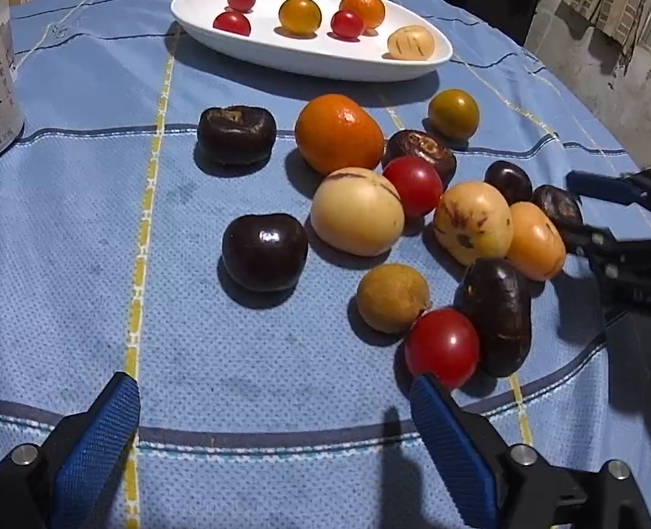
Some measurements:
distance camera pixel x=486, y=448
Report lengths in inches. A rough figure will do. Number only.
3
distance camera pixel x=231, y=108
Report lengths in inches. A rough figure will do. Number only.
7
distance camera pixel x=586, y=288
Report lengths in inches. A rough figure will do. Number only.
8
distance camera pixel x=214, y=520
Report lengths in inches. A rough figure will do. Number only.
4
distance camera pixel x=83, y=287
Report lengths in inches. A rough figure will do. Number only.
5
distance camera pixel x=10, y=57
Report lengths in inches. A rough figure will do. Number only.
7
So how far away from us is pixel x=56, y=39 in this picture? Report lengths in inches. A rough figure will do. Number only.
10
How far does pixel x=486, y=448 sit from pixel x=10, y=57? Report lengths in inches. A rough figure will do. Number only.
15
